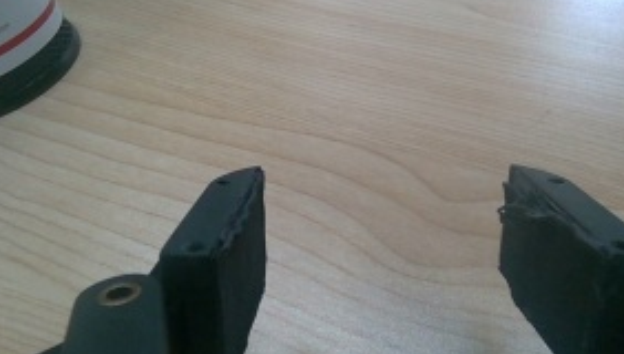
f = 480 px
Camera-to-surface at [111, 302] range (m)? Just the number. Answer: 0.067
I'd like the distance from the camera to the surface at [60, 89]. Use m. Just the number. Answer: 0.216
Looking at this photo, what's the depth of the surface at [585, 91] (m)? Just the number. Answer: 0.170
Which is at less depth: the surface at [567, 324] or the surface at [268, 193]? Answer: surface at [567, 324]
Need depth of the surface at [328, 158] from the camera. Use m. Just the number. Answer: 0.167
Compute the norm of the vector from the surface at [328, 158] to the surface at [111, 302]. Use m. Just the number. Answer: 0.108
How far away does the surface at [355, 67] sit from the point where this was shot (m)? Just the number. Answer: 0.198
